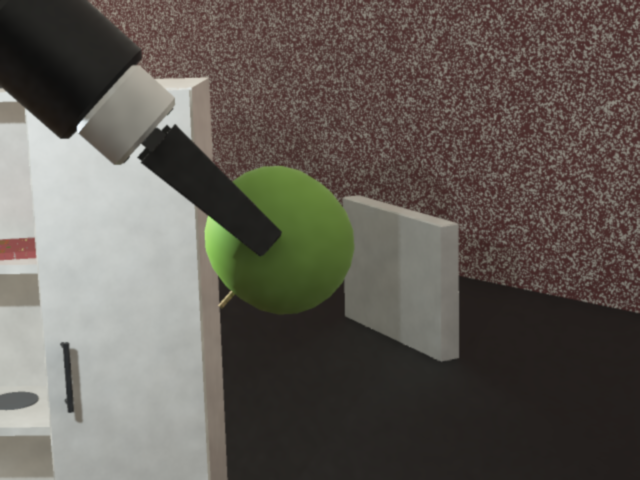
Judging by eye, the surface at (243, 87) is 519 cm from the camera.
The depth of the surface at (113, 13) is 585 cm.
The surface at (530, 159) is at a depth of 410 cm.
The depth of the surface at (349, 322) is 385 cm.
The surface at (471, 28) sits 420 cm from the camera.
Measured from the camera, the closer of the surface at (18, 357) and the surface at (229, 455) is the surface at (18, 357).
